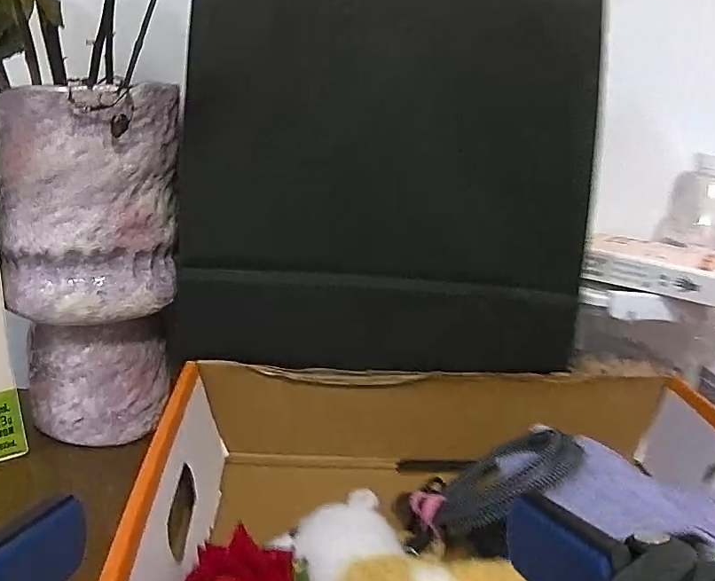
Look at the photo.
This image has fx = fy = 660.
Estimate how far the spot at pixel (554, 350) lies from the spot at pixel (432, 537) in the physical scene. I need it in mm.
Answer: 153 mm
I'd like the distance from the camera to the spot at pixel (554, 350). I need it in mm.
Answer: 413 mm
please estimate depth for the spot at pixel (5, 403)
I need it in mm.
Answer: 376 mm
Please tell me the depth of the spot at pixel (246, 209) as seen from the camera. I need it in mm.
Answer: 386 mm
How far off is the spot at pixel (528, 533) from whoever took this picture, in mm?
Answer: 129 mm
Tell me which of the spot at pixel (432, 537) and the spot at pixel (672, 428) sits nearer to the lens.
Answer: the spot at pixel (432, 537)
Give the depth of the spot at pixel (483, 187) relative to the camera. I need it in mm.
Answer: 389 mm
